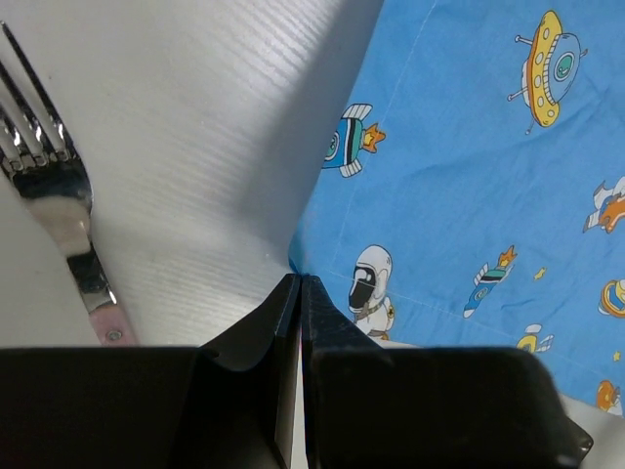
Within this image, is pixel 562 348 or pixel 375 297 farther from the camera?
pixel 562 348

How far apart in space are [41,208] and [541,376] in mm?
157

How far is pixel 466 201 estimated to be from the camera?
0.211m

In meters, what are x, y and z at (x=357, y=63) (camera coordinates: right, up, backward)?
(0.018, 0.076, -0.163)

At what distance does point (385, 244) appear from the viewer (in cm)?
19.8

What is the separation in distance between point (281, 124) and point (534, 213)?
173mm

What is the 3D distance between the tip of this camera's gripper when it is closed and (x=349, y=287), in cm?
5.4

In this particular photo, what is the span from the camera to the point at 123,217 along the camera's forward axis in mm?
148

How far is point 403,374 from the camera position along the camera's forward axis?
3.2cm

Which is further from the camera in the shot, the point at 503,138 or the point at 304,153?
the point at 503,138

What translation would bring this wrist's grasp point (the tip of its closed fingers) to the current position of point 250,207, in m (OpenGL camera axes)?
(-0.022, 0.030, -0.017)

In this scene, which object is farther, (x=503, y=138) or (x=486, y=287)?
(x=486, y=287)

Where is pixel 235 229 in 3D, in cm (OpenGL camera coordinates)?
(-3.5, 0.5, -16.8)

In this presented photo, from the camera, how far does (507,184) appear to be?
218mm

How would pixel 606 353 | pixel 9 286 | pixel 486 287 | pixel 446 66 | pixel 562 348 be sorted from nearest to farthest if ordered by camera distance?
pixel 9 286
pixel 446 66
pixel 486 287
pixel 562 348
pixel 606 353

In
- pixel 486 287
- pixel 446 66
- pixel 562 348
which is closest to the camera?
pixel 446 66

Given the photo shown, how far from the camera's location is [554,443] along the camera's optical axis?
2.9 centimetres

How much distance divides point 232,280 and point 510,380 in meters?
0.154

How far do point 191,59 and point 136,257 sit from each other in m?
0.080

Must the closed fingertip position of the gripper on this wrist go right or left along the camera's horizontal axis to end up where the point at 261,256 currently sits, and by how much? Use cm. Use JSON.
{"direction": "left", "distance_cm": 1.9}

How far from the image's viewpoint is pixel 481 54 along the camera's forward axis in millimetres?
182

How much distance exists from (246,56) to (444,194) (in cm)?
12.0

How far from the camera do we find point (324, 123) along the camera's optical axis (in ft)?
0.547

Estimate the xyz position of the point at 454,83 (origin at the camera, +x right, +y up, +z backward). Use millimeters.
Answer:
(67, 75, -181)

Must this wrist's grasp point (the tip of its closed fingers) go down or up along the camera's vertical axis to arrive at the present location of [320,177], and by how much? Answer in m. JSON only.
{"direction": "up", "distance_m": 0.044}

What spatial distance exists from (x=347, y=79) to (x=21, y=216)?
13.6cm

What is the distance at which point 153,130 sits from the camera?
141 millimetres
